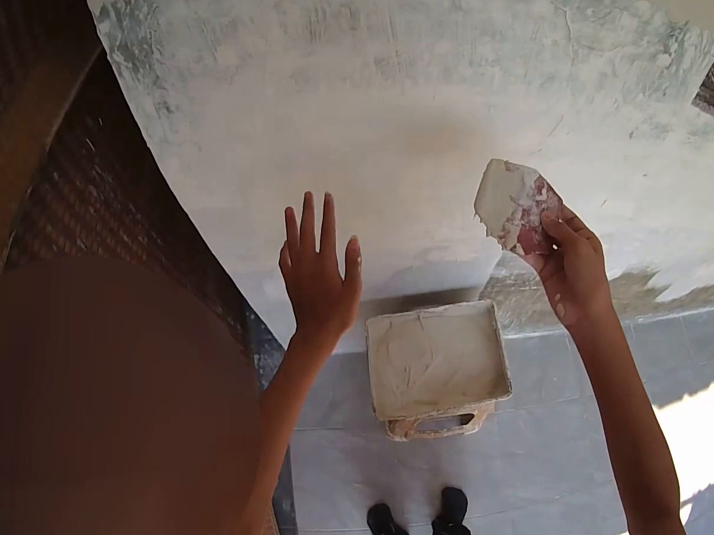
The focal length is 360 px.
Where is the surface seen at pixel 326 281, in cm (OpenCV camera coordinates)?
(-3.4, 1.5, 40.6)

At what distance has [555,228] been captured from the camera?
31.2 centimetres

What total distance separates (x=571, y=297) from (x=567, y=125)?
35.8 cm

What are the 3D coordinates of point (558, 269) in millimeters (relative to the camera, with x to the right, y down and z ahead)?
(199, 1, 320)

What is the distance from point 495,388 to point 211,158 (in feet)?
2.750

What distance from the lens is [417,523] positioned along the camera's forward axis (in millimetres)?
1057

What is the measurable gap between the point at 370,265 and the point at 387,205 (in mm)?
208

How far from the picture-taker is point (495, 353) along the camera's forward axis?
89.7 cm

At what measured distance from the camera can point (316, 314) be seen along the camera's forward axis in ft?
1.326

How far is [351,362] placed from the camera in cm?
136.2

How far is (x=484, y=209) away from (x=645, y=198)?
2.009 feet

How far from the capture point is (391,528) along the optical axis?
1043mm

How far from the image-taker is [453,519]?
1003mm

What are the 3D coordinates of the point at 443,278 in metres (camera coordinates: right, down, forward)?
(0.234, 0.031, 0.964)

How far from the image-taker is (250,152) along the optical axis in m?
0.550

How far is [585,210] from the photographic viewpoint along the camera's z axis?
684 mm
